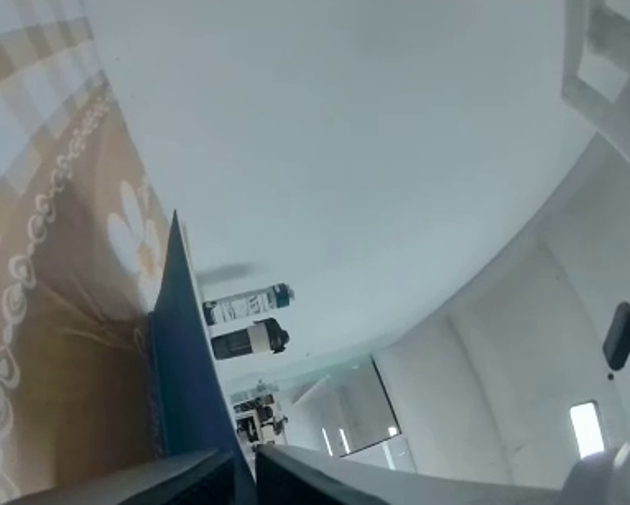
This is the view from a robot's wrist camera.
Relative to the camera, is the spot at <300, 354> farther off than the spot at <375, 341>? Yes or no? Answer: no
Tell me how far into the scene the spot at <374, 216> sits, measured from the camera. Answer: The depth is 0.77 metres.
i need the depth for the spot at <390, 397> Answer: That's 2.70 metres.
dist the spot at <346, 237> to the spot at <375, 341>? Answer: Roughly 1.86 metres in a straight line.
